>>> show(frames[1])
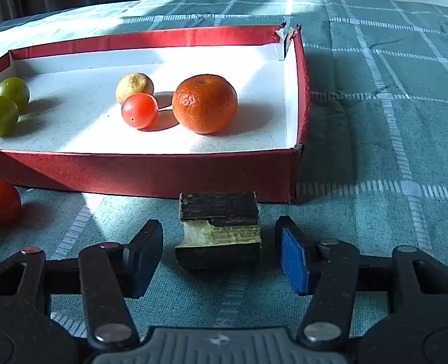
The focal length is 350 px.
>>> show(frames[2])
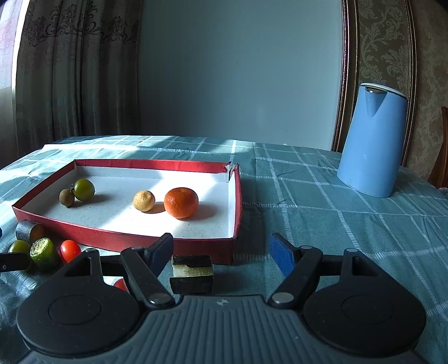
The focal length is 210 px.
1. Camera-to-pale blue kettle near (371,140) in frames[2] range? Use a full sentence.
From the lens, the pale blue kettle near (371,140) in frames[2] is about 336 millimetres away.
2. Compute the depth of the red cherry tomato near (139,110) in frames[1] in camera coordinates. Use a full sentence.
From the lens, the red cherry tomato near (139,110) in frames[1] is about 239 millimetres away.
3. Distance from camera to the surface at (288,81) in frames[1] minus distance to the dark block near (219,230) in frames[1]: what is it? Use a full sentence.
The depth of the surface at (288,81) in frames[1] exceeds that of the dark block near (219,230) in frames[1] by 148 millimetres.
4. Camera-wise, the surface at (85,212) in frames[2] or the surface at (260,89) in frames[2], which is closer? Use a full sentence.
Looking at the surface at (85,212) in frames[2] and the surface at (260,89) in frames[2], the camera sits closer to the surface at (85,212) in frames[2].
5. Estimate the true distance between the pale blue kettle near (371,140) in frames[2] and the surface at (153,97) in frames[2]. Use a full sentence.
A straight line from the pale blue kettle near (371,140) in frames[2] to the surface at (153,97) in frames[2] would be 1238 millimetres long.
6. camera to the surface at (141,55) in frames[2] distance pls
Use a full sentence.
The range from the camera to the surface at (141,55) in frames[2] is 1115 millimetres.
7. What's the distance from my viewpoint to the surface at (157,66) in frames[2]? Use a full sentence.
Relative to the camera, the surface at (157,66) in frames[2] sits at a depth of 1116 millimetres.
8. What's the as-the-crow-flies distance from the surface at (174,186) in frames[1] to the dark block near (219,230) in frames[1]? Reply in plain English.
Straight-line distance, the surface at (174,186) in frames[1] to the dark block near (219,230) in frames[1]: 62 millimetres.
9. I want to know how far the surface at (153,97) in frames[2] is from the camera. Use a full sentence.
From the lens, the surface at (153,97) in frames[2] is about 1209 millimetres away.
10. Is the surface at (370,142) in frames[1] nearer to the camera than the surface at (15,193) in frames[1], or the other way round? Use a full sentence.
In the depth comparison of the surface at (15,193) in frames[1] and the surface at (370,142) in frames[1], the closer one is the surface at (15,193) in frames[1].
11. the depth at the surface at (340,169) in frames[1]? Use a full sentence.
The surface at (340,169) in frames[1] sits 202 millimetres from the camera.
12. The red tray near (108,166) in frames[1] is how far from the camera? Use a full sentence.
The distance from the camera to the red tray near (108,166) in frames[1] is 182 millimetres.
